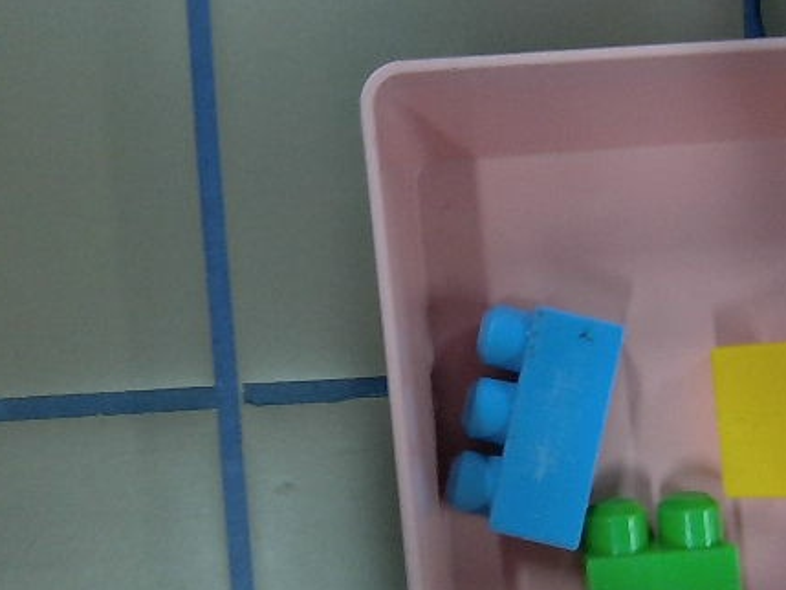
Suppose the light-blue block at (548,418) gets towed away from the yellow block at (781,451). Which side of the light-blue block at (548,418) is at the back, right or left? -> right
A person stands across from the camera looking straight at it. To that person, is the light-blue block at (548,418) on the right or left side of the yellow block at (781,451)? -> right
